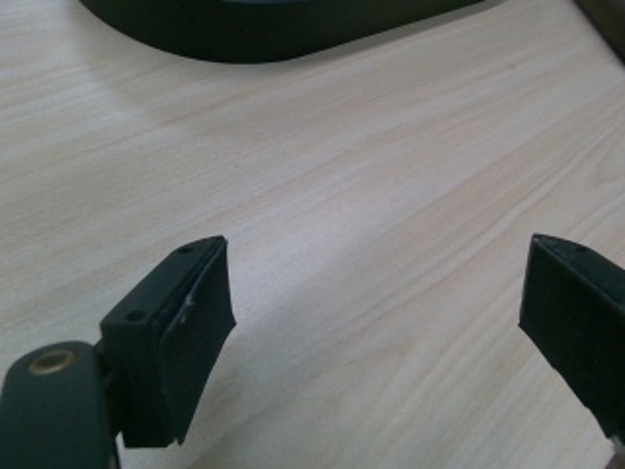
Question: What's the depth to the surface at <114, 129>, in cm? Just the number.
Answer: 16.3

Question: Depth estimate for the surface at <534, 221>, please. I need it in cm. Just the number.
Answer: 18.2

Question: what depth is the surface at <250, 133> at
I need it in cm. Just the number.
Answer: 17.5

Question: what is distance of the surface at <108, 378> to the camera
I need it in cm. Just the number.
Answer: 6.5

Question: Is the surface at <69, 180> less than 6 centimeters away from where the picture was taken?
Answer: no

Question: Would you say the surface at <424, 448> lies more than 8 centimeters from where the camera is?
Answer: yes

